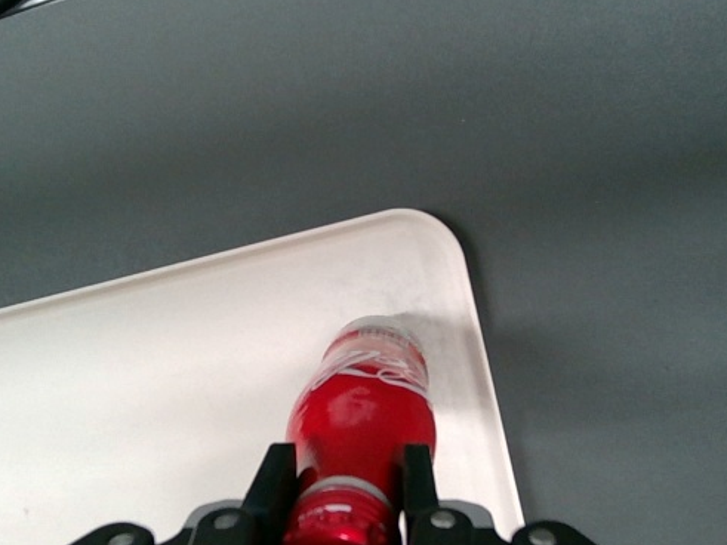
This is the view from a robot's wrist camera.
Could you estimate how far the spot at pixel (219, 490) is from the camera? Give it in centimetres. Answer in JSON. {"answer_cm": 33.4}
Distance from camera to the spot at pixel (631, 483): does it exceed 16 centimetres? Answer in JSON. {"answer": true}
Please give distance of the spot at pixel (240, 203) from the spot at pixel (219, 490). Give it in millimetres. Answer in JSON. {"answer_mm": 168}
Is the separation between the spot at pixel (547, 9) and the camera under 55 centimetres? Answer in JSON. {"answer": true}
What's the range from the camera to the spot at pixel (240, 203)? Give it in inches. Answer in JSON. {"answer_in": 13.0}
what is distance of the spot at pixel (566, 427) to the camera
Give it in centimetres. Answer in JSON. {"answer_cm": 29.9}
